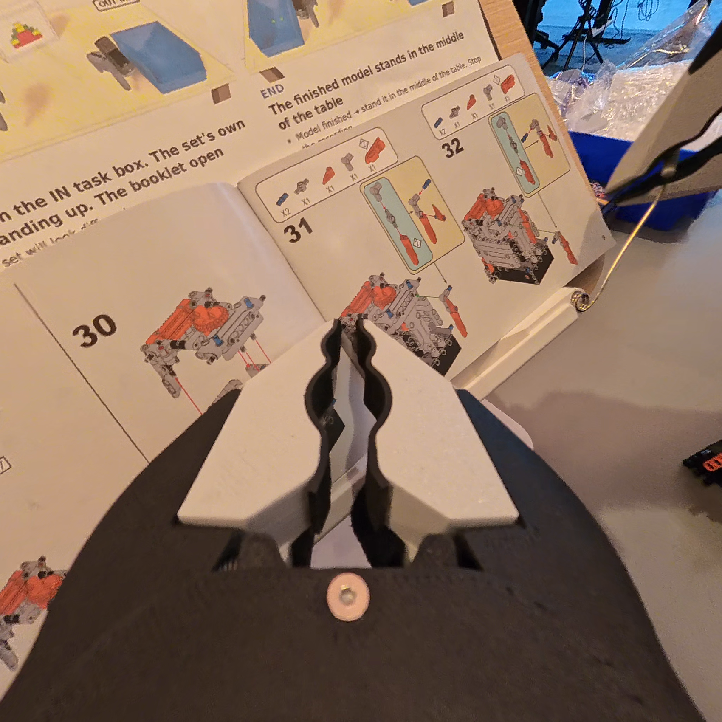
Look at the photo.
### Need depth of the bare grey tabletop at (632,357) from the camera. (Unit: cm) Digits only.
36.8

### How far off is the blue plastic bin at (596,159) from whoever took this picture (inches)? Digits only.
18.0

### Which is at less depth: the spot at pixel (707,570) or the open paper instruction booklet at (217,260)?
open paper instruction booklet at (217,260)

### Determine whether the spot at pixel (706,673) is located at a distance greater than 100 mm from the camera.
yes

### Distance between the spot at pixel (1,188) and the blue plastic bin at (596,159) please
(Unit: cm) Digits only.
59.1

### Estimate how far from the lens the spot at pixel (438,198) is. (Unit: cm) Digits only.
17.0

